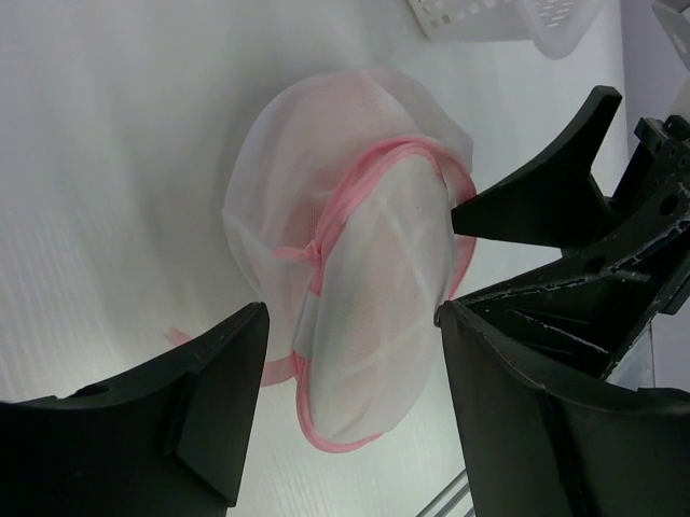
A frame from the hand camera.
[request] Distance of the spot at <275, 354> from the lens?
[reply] Roughly 25.6 cm.
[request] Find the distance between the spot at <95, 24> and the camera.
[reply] The depth is 19.5 cm.
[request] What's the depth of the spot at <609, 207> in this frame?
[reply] Depth: 23.1 cm.
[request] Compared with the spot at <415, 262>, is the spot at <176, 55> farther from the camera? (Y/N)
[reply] Y
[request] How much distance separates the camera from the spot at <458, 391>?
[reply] Around 12.5 cm.
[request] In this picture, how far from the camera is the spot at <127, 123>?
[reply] That's 20.6 cm.
